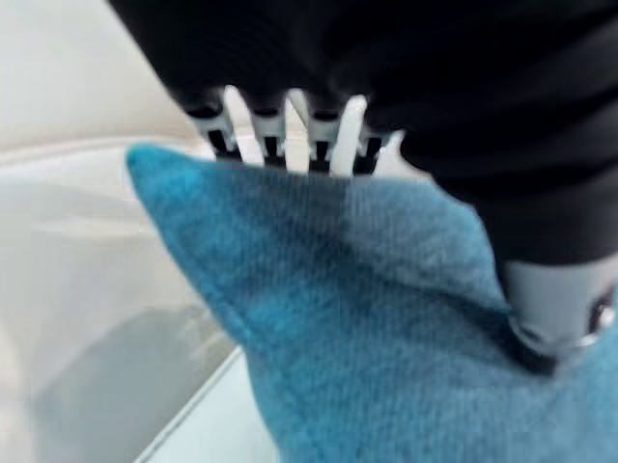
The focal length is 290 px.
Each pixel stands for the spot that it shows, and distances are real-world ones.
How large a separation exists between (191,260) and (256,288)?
0.94 inches

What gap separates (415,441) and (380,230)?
0.195ft

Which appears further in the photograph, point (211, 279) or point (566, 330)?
point (211, 279)

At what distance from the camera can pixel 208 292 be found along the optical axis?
9.3cm

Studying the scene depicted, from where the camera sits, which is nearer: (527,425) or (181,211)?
(527,425)

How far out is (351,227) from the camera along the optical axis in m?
0.099

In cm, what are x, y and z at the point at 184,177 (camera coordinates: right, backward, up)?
(-4.8, -10.6, 2.3)

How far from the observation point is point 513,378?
0.079 meters

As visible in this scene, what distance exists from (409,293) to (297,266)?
36 millimetres

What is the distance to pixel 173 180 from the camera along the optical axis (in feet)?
0.342

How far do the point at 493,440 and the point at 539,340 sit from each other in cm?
2.8

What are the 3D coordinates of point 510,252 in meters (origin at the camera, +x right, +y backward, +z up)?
(0.043, -0.065, -0.003)

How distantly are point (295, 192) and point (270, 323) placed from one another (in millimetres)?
45

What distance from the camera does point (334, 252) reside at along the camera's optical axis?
0.319 feet

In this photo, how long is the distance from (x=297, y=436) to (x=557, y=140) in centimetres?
8.7

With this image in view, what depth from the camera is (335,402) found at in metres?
0.077

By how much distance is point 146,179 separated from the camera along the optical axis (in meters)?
0.108

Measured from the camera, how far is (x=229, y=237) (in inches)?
3.76

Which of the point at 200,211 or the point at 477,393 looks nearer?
the point at 477,393

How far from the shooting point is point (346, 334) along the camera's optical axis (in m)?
0.086

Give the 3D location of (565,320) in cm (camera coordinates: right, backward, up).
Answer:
(5.9, -6.9, -1.9)
